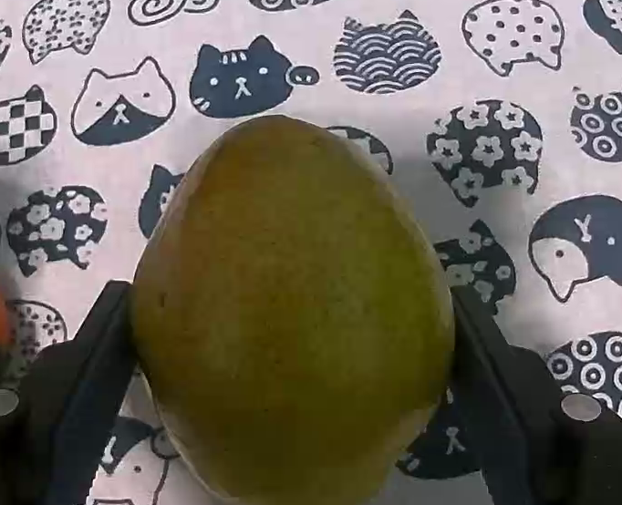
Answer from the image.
- Which is at less depth: point [243, 293] or point [598, 264]?
- Point [243, 293]
- how much further is point [98, 35] than point [512, 242] from the cam
I need it in centimeters.
- Around 2.9 centimeters
- Checking: how far is point [55, 399] from my camera right now? I need it in centimeters.
- Around 7.8 centimeters
- For point [306, 231] and point [245, 94], which is farther from the camera?
- Point [245, 94]
